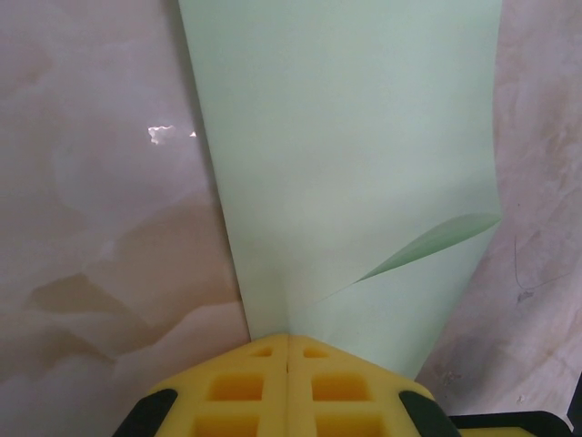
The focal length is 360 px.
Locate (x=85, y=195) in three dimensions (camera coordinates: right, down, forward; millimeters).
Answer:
(-35, -5, 62)

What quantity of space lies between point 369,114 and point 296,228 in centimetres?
3.4

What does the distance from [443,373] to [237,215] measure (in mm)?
115

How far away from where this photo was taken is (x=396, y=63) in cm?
9.0

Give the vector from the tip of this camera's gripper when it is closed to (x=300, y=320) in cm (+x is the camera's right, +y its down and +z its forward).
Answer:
(0.3, -0.8, 0.1)

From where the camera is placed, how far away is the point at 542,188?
0.476 ft

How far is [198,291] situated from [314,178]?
0.121 feet

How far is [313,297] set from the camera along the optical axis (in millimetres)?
95

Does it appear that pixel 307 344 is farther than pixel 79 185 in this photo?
Yes

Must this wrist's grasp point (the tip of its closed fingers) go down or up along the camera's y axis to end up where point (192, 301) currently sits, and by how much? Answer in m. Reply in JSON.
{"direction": "up", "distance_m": 0.017}

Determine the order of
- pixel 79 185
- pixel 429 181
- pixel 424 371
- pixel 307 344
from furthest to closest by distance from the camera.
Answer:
pixel 424 371 → pixel 429 181 → pixel 307 344 → pixel 79 185

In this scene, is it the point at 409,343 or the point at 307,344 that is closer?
the point at 307,344

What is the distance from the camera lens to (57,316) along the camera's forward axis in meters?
0.064

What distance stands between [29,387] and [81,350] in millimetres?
10

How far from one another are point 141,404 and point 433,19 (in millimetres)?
109

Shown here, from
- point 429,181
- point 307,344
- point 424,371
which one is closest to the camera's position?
point 307,344

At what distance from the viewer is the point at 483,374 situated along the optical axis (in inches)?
6.31

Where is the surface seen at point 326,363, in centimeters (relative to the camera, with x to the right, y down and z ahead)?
(0.9, 3.0, 7.4)

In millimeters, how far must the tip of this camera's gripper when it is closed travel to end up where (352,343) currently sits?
24

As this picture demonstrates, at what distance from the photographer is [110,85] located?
5.9 centimetres

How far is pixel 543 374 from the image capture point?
200 mm

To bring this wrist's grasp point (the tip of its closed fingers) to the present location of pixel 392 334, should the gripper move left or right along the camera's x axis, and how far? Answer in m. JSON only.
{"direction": "right", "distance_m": 0.034}

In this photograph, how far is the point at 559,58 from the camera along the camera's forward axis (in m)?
0.128

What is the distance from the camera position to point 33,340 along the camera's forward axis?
0.208 feet

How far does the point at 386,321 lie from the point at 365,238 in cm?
3.3

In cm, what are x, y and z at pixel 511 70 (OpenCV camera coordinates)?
(7.4, -4.9, 11.5)
